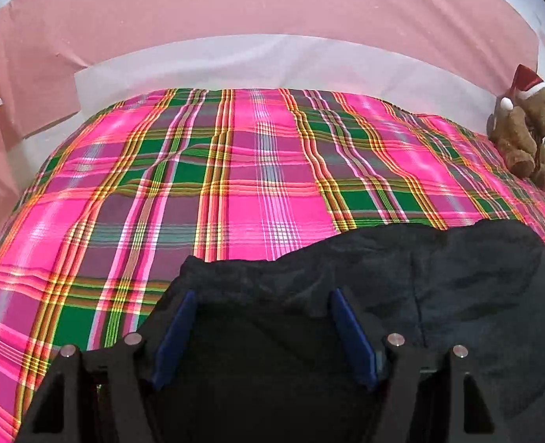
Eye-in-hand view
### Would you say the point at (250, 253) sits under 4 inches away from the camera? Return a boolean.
False

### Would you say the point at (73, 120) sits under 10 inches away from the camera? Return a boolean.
False

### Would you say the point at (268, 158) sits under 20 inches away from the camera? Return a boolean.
True

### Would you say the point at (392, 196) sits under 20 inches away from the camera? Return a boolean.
True

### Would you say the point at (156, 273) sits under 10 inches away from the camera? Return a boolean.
True

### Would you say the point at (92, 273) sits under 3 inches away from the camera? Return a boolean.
False

